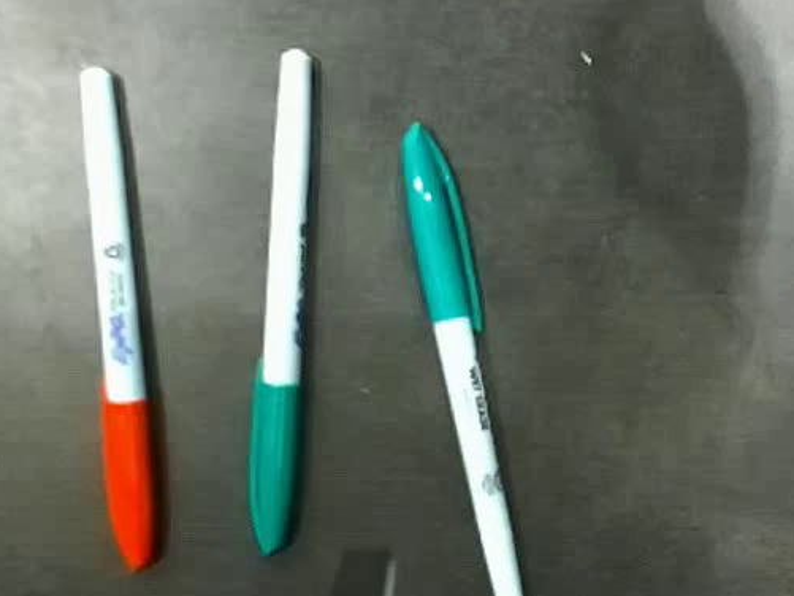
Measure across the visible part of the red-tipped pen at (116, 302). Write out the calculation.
True size ≈ 14.2 cm
Endpoints: (102, 69), (134, 567)
Apparent size = √((134 − 102)² + (567 − 69)²) = 499 px
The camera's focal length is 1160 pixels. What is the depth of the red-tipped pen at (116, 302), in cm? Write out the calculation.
Depth = focal length × true size / apparent size = 1160 × 14.2 / 499 = 33.0 cm
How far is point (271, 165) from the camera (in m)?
0.33
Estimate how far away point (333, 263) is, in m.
0.33
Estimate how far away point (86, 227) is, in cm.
33.2
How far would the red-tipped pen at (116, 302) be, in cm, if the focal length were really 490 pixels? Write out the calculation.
Depth = focal length × true size / apparent size = 490 × 14.2 / 499 = 13.9 cm
